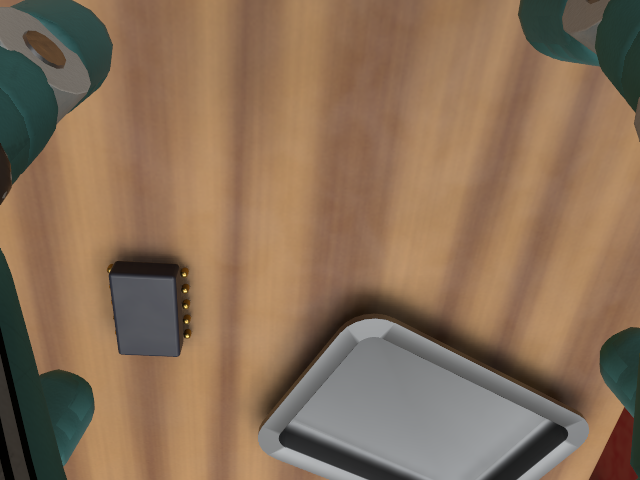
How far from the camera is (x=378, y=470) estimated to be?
373 millimetres

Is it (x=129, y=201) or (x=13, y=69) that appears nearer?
(x=13, y=69)

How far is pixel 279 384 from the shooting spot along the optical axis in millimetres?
343

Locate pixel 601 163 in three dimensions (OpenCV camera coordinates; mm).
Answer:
(131, -36, 275)

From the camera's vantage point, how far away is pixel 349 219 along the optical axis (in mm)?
287

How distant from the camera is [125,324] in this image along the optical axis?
297 millimetres

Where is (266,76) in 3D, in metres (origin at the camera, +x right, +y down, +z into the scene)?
(-0.023, -0.069, 0.250)

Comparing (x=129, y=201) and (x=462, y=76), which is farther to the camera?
(x=129, y=201)

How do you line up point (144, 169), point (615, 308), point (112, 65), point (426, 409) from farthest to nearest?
point (426, 409) → point (615, 308) → point (144, 169) → point (112, 65)

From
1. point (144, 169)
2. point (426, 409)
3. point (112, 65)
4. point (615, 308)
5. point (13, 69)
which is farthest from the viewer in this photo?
point (426, 409)

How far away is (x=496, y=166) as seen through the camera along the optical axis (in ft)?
0.900

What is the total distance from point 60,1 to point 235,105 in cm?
15.6

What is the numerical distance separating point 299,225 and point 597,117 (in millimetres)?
144

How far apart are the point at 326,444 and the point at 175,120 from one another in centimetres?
21.7

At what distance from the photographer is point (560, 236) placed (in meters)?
0.295

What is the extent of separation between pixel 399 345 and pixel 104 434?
0.192 meters

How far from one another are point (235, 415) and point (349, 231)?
0.143 metres

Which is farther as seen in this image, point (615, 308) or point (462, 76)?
point (615, 308)

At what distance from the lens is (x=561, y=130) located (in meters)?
0.266

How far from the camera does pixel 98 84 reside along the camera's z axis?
0.107m

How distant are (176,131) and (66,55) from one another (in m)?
0.173

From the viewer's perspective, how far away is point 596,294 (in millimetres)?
315

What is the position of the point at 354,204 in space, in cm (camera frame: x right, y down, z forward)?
(1.6, -1.7, 28.3)
